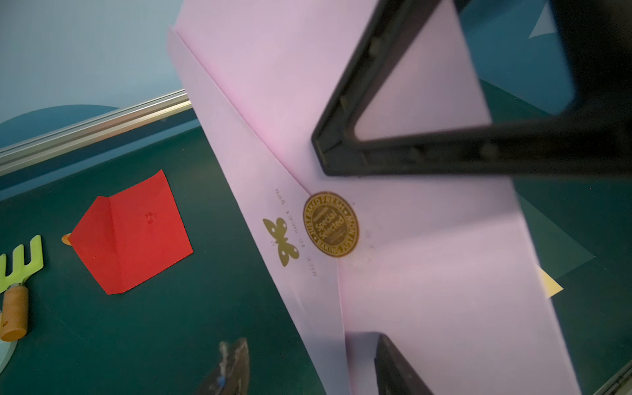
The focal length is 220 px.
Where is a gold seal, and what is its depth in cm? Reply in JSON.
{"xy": [331, 224], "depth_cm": 9.3}
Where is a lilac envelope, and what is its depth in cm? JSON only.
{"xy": [427, 256], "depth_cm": 7.4}
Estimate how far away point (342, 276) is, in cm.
9.5
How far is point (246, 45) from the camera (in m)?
0.10
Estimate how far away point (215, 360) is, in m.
0.27
